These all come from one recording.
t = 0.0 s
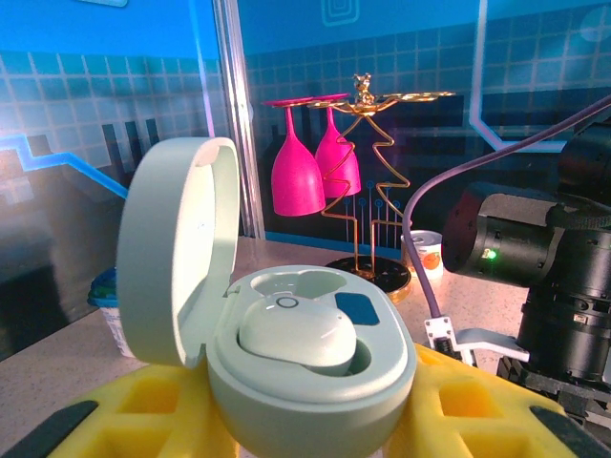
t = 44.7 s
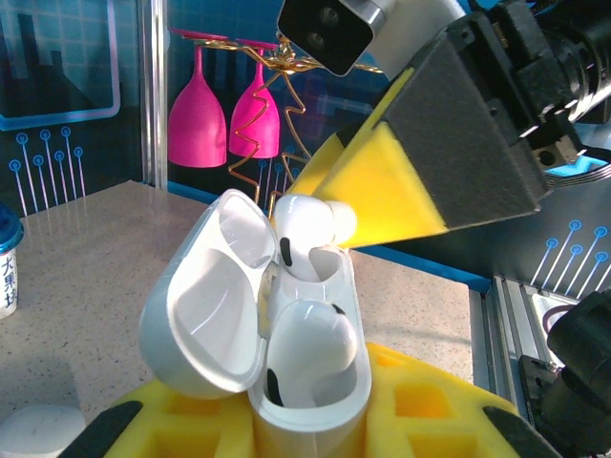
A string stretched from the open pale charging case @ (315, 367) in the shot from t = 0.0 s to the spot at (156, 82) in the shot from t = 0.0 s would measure 74.7 cm.
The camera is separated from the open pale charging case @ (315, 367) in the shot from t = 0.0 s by 5.9 cm.
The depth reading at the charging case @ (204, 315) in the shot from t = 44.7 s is 6.0 cm.
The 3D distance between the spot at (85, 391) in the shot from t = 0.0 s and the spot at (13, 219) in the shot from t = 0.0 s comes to 26.4 cm.
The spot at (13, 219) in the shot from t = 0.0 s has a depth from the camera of 51.6 cm.
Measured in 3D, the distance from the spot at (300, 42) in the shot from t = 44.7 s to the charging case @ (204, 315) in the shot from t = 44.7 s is 14.9 cm.
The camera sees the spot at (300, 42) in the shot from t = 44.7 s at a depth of 17.0 cm.
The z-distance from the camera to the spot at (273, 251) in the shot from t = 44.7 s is 9.4 cm.
